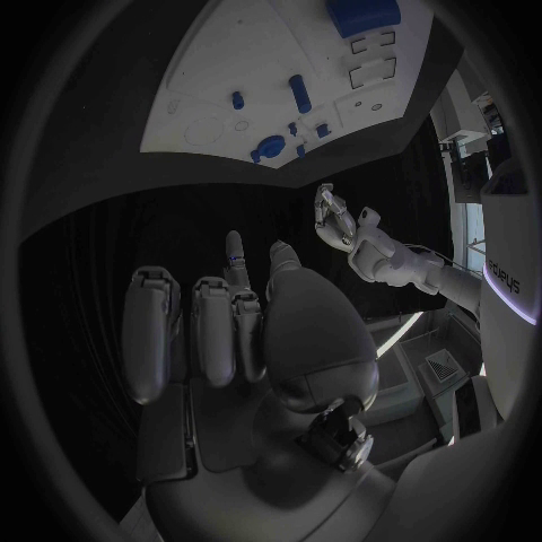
Estimate the distance that separates the surface at (285, 125) and the surface at (263, 167). Use millimetres. Return JSON. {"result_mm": 190}
how far away is the surface at (278, 110) from the camera in this shot
Use millimetres. Return JSON. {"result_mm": 188}
how far the surface at (278, 110) from the surface at (298, 173)
Use millimetres. Return JSON. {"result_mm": 405}
Pick the farther one: the surface at (298, 173) or the surface at (285, 125). Return JSON. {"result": "surface at (298, 173)"}
